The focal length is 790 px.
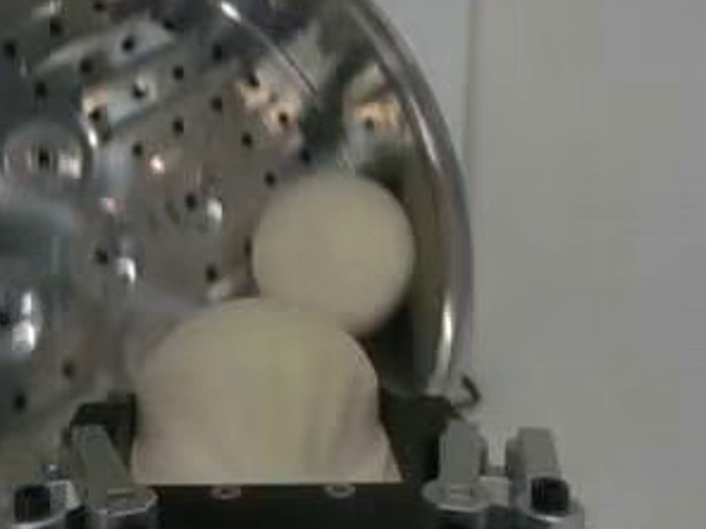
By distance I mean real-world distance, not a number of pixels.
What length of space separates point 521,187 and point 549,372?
0.140 m

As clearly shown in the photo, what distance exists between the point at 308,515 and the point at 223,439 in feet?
0.202

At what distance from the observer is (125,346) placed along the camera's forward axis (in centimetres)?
34.3

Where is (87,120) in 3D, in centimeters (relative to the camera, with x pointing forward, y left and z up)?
(34.8, 12.3, 6.7)

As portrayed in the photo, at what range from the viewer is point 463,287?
364 mm

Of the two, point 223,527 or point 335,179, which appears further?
point 335,179

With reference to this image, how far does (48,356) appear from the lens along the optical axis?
32.5 cm

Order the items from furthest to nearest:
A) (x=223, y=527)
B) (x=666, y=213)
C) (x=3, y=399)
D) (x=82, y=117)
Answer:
(x=666, y=213)
(x=82, y=117)
(x=3, y=399)
(x=223, y=527)

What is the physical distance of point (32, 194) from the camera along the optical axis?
0.329 m

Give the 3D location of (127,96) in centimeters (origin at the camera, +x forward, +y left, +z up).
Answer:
(35.9, 10.7, 8.0)

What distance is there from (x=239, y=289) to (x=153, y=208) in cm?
5.7

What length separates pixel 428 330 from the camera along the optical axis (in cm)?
36.6

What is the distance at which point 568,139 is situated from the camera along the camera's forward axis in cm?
57.8

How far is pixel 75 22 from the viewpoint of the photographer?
13.86 inches

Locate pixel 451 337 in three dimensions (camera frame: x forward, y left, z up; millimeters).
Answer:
(360, -42, -32)

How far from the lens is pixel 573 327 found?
551 mm

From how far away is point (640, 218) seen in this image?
0.523 meters

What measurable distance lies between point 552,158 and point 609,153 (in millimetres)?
48

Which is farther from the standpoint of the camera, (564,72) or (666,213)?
(564,72)

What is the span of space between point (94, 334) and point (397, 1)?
40.8 cm

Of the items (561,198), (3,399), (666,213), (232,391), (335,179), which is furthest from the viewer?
(561,198)

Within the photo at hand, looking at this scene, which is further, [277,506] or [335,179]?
[335,179]

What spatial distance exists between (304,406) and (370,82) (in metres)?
0.194
